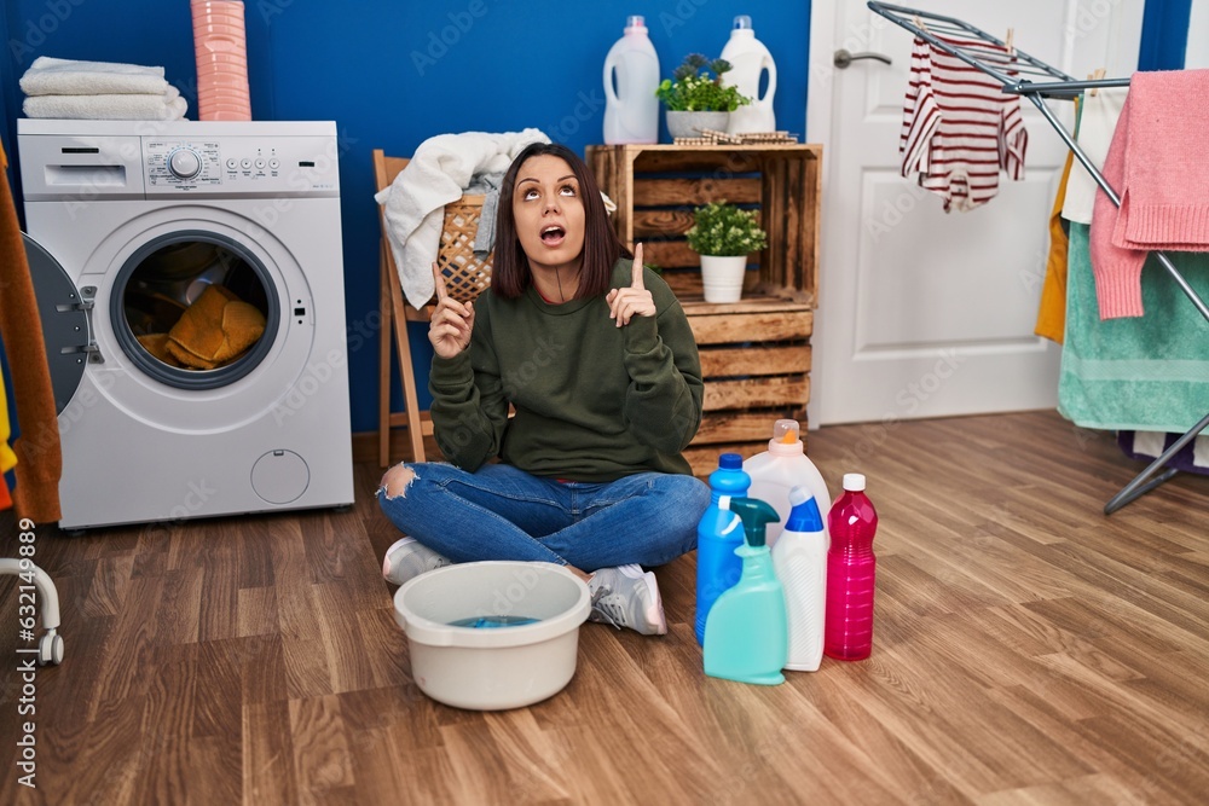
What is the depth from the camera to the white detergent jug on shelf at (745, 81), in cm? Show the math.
Edge pixels: (745, 15), (753, 133)
Actual span across the line of sight: about 29.7 cm
Span in the image = sqrt((753 - 745)^2 + (133 - 15)^2) = 118 px
Focal length: about 1100 px
Distance from the camera = focal length * actual span / span in the image = 1100 * 29.7 / 118 = 276.9 cm
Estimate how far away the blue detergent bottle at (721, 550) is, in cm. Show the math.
Edge pixels: (721, 454), (702, 645)
Actual span across the line of sight: about 27.2 cm
Span in the image = sqrt((721 - 702)^2 + (645 - 454)^2) = 192 px
Distance from the camera = focal length * actual span / span in the image = 1100 * 27.2 / 192 = 155.8 cm
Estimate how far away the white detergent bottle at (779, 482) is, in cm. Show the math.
Edge pixels: (782, 419), (824, 527)
Actual span across the line of sight: about 18.1 cm
Span in the image = sqrt((824 - 782)^2 + (527 - 419)^2) = 116 px
Distance from the camera = focal length * actual span / span in the image = 1100 * 18.1 / 116 = 171.6 cm
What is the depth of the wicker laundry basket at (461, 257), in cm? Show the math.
Edge pixels: (456, 201), (471, 301)
Actual span across the line of sight: about 22.0 cm
Span in the image = sqrt((471 - 456)^2 + (301 - 201)^2) = 101 px
Distance from the camera = focal length * actual span / span in the image = 1100 * 22.0 / 101 = 239.6 cm
